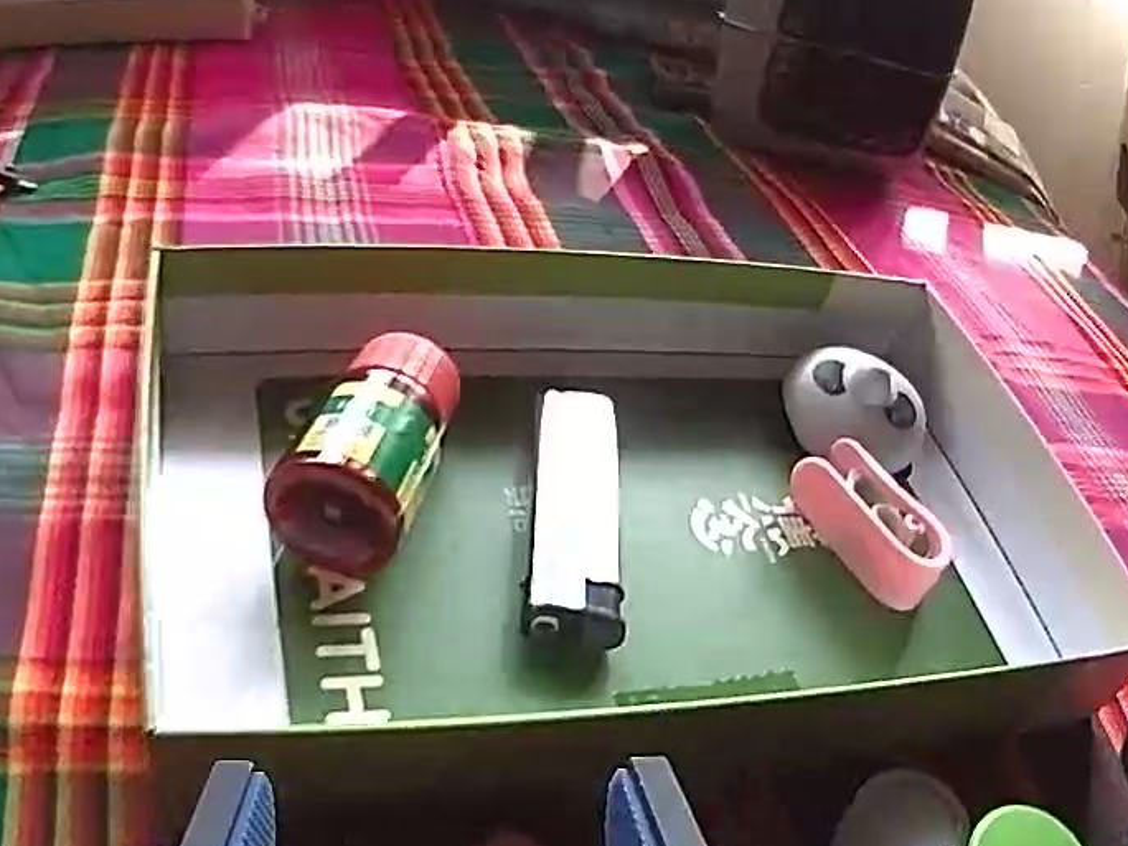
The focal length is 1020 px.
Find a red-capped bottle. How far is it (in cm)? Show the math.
Position in the image: (365, 447)
Edge pixels: (308, 414), (421, 491)
Size in the image = √((421 − 308)² + (491 − 414)²) = 137 px
Real size ≈ 2.9 cm
Depth = focal length × real size ÷ size in the image = 1020 × 2.9 ÷ 137 = 21.6 cm
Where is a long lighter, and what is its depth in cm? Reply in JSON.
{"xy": [576, 521], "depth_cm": 23.7}
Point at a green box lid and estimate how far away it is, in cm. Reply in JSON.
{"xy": [1046, 620], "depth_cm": 25.4}
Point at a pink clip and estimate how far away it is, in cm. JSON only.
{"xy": [873, 538], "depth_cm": 24.6}
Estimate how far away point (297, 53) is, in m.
0.440
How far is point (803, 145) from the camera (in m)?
0.431
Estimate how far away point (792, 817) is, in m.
0.204
